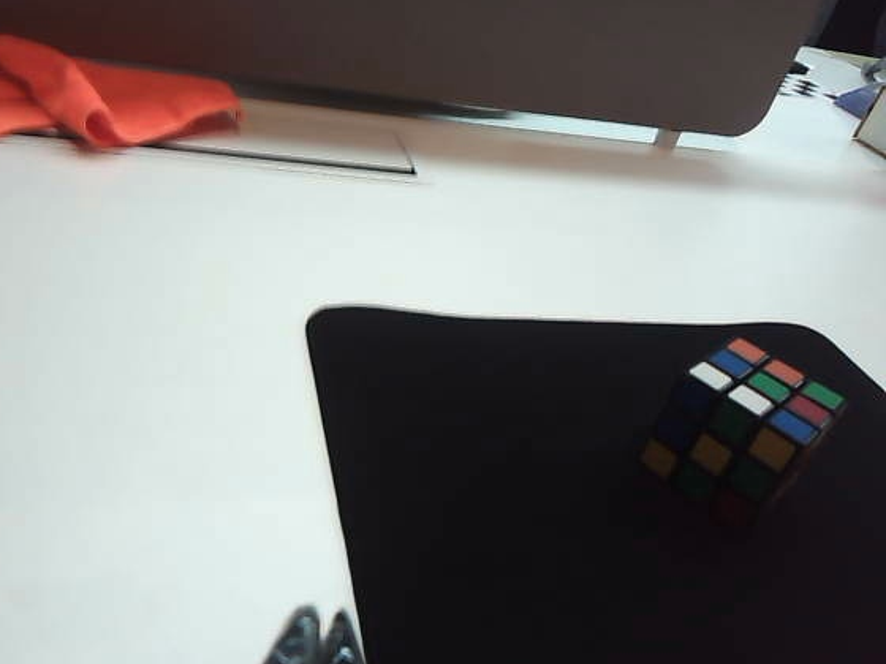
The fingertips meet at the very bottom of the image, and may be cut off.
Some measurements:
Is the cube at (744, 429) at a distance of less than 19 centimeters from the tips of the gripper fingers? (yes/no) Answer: No.
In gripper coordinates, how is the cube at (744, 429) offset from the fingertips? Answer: 16.1 centimeters to the right, 10.3 centimeters down, 19.6 centimeters forward.
